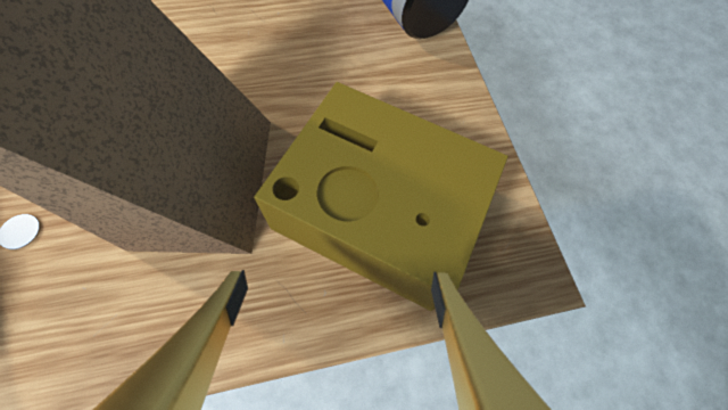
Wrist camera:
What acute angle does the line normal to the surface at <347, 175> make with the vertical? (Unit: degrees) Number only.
2
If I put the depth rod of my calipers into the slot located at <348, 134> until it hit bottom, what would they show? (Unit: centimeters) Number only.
1.5
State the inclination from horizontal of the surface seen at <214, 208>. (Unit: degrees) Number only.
66
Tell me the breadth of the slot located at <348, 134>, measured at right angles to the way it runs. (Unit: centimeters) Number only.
1.0
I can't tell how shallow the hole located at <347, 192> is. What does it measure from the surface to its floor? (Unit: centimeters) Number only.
0.4
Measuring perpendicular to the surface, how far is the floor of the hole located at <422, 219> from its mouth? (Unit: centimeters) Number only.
0.8
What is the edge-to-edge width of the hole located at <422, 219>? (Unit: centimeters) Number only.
0.8
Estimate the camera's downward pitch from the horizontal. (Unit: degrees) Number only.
66
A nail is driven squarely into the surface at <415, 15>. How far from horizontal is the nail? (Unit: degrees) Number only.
0
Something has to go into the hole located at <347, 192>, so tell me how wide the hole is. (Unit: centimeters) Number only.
3.7
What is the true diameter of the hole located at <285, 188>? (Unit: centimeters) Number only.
1.6
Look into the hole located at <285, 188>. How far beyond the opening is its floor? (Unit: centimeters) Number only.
1.5
